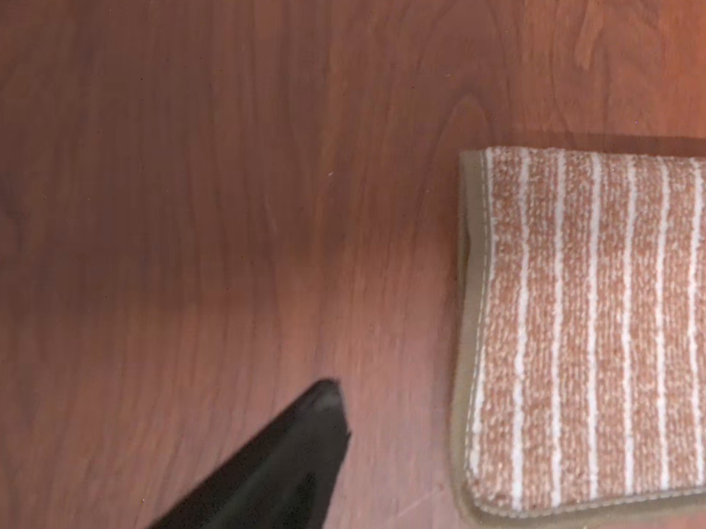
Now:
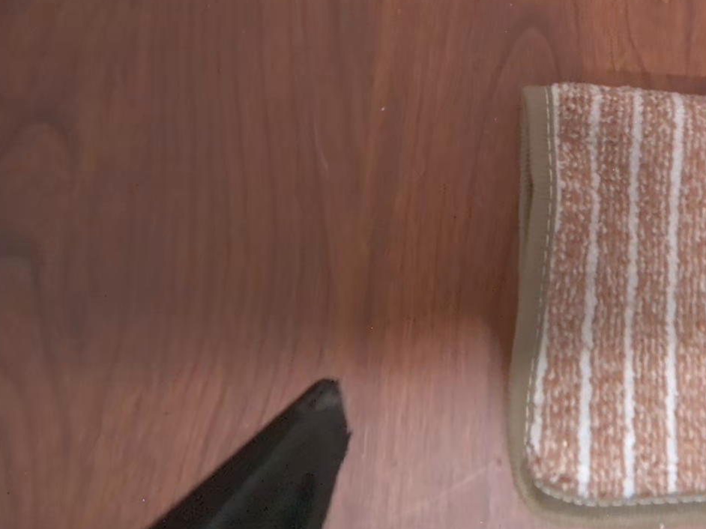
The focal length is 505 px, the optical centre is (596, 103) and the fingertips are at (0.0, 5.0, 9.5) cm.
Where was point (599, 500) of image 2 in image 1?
[530, 512]
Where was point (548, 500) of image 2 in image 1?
[486, 517]
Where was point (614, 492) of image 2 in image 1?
[543, 503]
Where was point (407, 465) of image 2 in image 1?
[356, 499]
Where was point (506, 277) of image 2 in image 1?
[446, 322]
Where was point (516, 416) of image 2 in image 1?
[456, 445]
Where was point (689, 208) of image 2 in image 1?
[606, 252]
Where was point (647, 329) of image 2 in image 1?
[572, 359]
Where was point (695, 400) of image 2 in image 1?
[612, 417]
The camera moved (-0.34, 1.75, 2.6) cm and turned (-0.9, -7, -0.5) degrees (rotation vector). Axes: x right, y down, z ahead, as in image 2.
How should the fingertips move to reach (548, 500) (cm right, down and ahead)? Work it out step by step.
Match in image 1: (486, 517)
Lens distortion: small
With the camera's turn undone = (486, 517) rotated by (0.9, 7, 0.5) degrees = (547, 496)
Disparity in y = 496 - 500 = -4 px, too small to triangulate
Depth by eye ~ 14.1 cm
Right of the camera ~ -1.3 cm
Down from the camera ~ 10.4 cm
From the fingertips = (right, down, depth) - fingertips = (-1.3, 10.4, 14.1) - (0.0, 5.0, 9.5) = (-1.3, 5.4, 4.6) cm
Between the fingers? no
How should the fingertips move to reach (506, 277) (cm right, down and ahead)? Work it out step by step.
Match in image 1: (446, 322)
Lens distortion: small, but non-square pixels can throw off triangulation
Depth by eye ~ 15.6 cm
Right of the camera ~ -2.8 cm
Down from the camera ~ 5.1 cm
From the fingertips = (right, down, depth) - fingertips = (-2.8, 5.1, 15.6) - (0.0, 5.0, 9.5) = (-2.8, 0.1, 6.1) cm
Between the fingers? no
